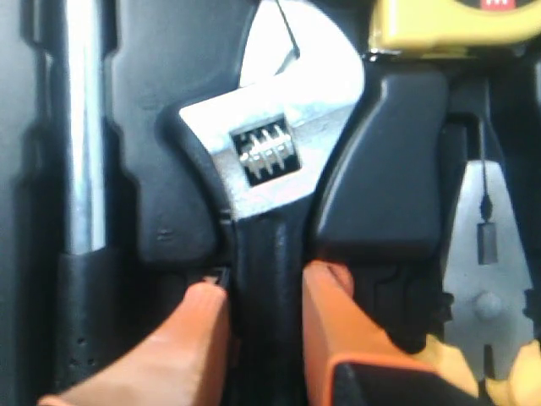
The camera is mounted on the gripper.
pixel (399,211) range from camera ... 4.4 inches
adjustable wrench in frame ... Yes
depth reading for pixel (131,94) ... 4.4 inches
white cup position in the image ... Not in frame
